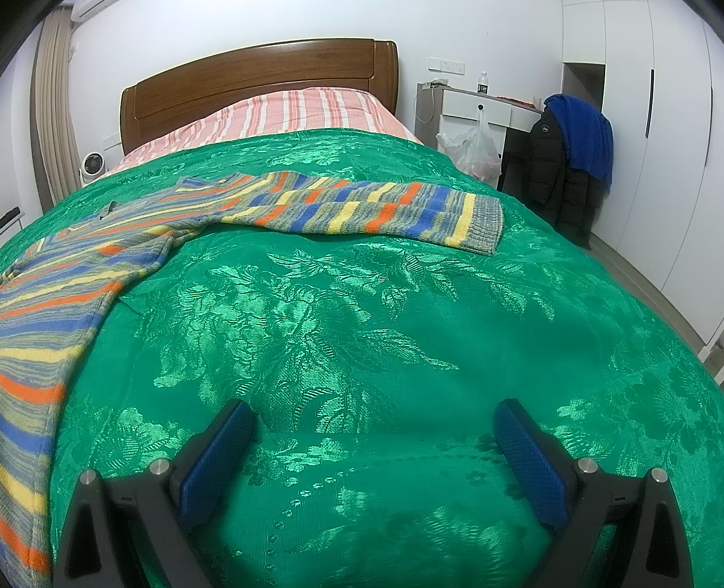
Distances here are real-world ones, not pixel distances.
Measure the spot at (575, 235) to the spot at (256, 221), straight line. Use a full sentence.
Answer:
The distance separating the spot at (575, 235) and the spot at (256, 221) is roughly 199.2 centimetres.
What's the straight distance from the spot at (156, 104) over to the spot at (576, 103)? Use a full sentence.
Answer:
The vector from the spot at (156, 104) to the spot at (576, 103) has a length of 264.6 centimetres.
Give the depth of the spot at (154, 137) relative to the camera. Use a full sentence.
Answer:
From the lens, the spot at (154, 137) is about 145.2 centimetres away.
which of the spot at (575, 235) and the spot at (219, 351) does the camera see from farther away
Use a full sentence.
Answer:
Depth comparison of the spot at (575, 235) and the spot at (219, 351): the farther is the spot at (575, 235).
